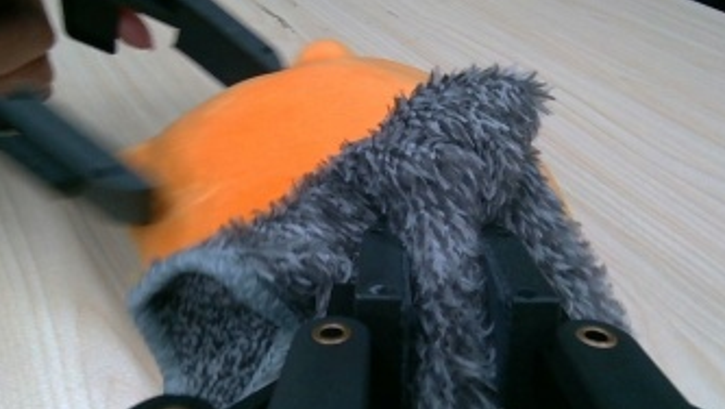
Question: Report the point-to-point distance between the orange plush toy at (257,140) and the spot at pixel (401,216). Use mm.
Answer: 52 mm

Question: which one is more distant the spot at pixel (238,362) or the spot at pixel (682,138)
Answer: the spot at pixel (682,138)

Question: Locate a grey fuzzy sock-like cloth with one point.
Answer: (451,146)

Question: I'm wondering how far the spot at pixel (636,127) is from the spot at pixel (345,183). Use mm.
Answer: 262 mm

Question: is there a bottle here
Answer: nope

